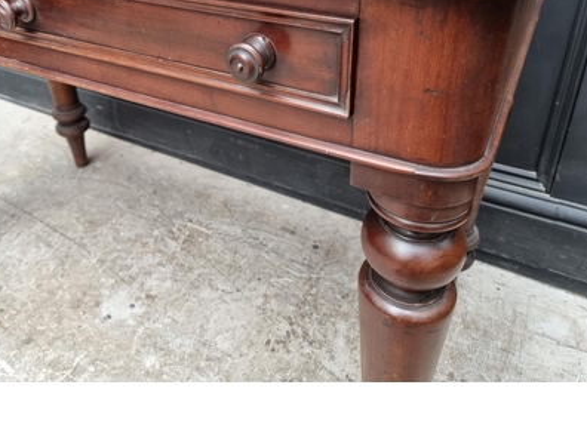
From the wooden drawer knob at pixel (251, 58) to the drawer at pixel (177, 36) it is 9.6 cm.
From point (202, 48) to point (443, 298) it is 36.3 cm.
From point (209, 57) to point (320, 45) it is 12.5 cm.
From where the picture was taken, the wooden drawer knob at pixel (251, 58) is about 81.1 cm away.
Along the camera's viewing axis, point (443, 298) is 90.1 cm out.
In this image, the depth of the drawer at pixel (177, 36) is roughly 86.8 cm.
